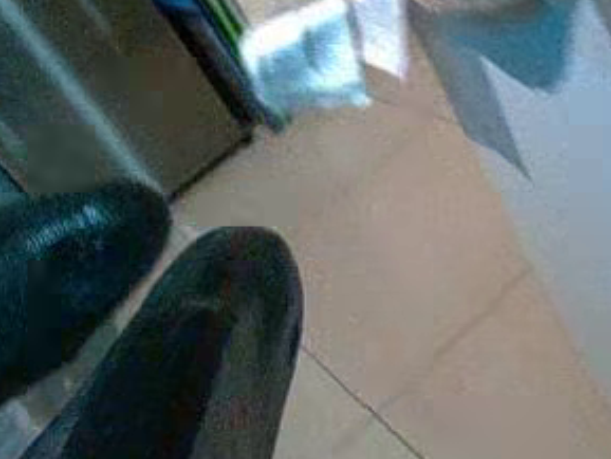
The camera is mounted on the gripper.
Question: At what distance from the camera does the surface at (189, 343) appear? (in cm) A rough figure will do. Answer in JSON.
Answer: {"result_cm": 8}

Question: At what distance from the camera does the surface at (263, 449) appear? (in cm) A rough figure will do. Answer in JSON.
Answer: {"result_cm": 9}

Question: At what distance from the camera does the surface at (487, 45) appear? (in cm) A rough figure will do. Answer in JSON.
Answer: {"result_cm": 45}

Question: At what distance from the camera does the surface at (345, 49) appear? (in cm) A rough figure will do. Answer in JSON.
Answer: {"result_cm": 52}

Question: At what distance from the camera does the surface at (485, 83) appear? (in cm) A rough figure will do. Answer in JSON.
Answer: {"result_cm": 48}

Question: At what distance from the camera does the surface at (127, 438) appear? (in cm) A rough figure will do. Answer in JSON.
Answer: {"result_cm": 7}

